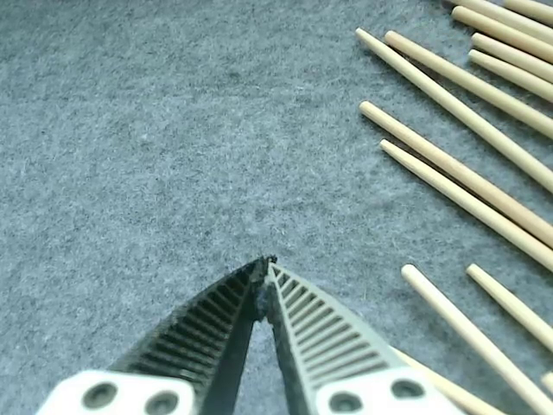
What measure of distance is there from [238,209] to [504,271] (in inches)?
4.27

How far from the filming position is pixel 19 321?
7.87 inches

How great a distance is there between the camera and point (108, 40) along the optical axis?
0.249 m

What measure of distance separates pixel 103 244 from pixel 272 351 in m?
0.105

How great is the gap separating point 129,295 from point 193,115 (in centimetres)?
9.6

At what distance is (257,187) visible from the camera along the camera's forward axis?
18.0cm

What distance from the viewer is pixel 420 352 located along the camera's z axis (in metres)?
0.137

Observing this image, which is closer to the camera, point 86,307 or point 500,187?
point 500,187

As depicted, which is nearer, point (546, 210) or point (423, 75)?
point (546, 210)

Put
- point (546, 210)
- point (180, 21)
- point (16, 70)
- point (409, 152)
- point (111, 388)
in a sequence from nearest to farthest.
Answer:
point (111, 388) < point (546, 210) < point (409, 152) < point (180, 21) < point (16, 70)

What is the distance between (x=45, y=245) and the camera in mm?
210

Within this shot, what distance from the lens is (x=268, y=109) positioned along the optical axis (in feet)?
0.631

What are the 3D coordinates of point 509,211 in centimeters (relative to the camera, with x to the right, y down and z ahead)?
(8.3, 0.2, 13.9)

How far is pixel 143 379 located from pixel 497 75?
169mm

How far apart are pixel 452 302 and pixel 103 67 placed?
9.12 inches

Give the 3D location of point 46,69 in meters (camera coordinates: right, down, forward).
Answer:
(-0.153, -0.091, 0.260)

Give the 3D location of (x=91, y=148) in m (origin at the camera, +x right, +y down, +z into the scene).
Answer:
(-0.106, -0.033, 0.223)

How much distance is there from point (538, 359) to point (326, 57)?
15.1cm

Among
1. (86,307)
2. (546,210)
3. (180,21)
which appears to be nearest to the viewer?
(546,210)

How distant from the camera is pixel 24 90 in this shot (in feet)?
0.854

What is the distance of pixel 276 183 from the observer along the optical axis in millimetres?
177

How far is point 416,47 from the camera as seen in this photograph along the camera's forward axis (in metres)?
0.171

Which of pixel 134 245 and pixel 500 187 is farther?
pixel 134 245
